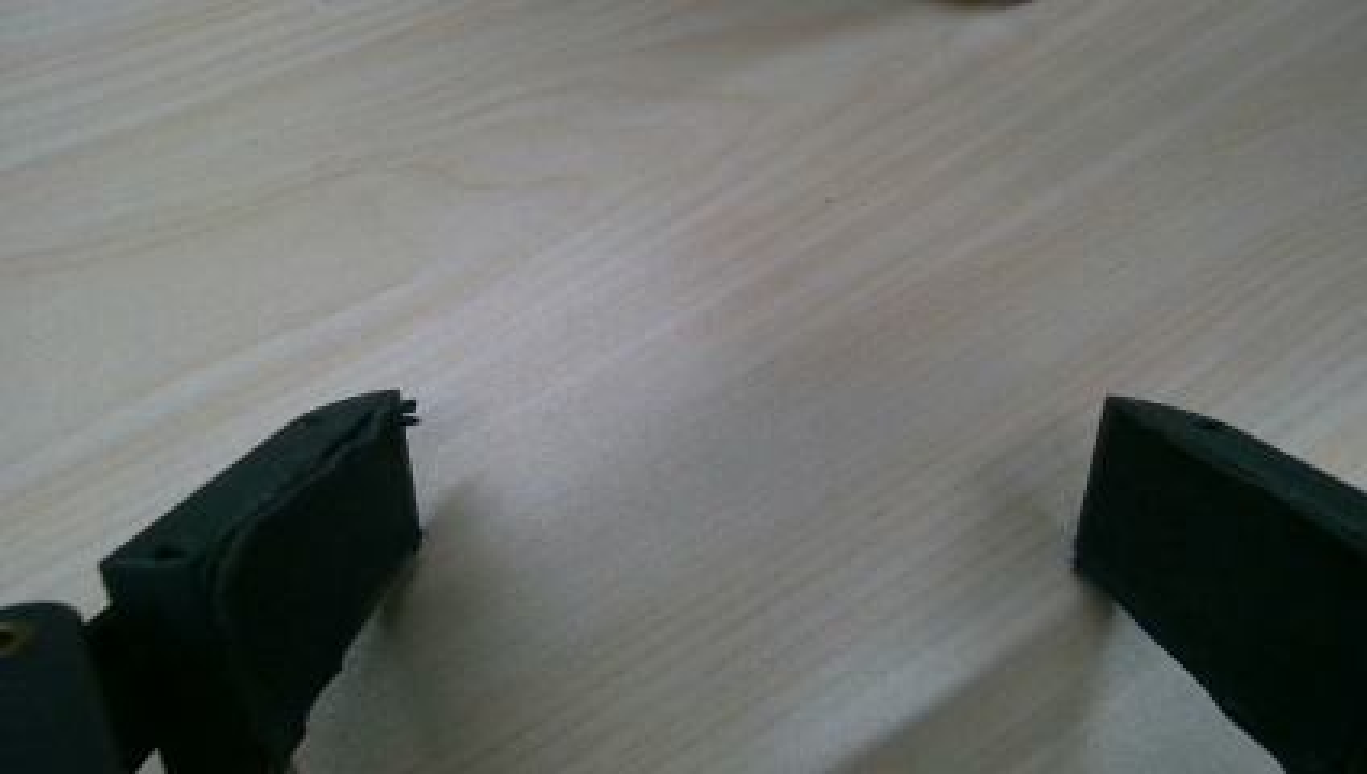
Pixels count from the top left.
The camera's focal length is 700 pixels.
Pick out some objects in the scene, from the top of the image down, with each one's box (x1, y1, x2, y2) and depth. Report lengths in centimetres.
dark object: [0, 390, 419, 774]; 6.2 cm
dark object: [1077, 397, 1367, 774]; 7.3 cm

